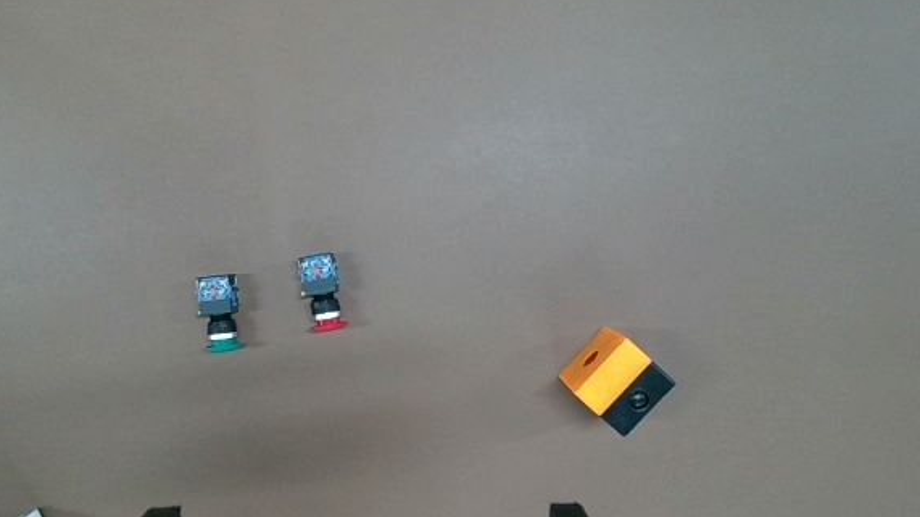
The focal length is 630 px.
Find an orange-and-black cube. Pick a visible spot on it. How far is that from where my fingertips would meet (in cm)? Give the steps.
Where the fingertips would meet: pixel (366, 516), depth ≈ 16.4 cm
Orange-and-black cube: pixel (609, 376), depth ≈ 58.0 cm
Ahead = object depth - fingertip depth = 58.0 - 16.4 = 41.6 cm
Right of the fingertips ≈ 19.9 cm
Down from the fingertips ≈ 2.1 cm
Total distance = sqrt(ahead^2 + right^2 + down^2) = sqrt(41.6^2 + 19.9^2 + 2.1^2) = 46.2 cm
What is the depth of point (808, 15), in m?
0.612
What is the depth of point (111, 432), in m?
0.677
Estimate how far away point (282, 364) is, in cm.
66.5
